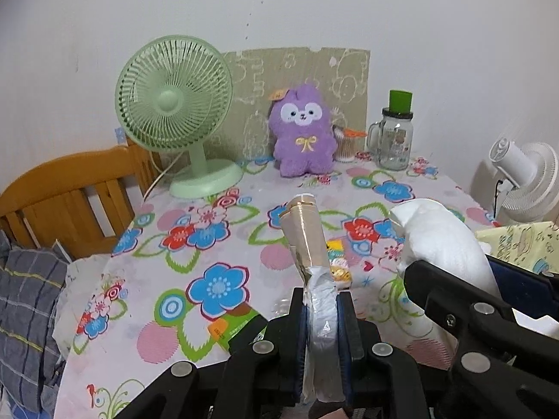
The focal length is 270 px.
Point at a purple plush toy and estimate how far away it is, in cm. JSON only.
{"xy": [304, 134], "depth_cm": 53.0}
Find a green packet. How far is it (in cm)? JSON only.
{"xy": [234, 328], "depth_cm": 23.7}
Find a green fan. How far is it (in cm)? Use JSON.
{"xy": [178, 117], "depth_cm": 36.5}
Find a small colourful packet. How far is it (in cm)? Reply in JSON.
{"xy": [338, 259], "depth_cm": 31.9}
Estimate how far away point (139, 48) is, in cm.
41.6
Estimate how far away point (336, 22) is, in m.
0.492
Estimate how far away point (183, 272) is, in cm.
32.8
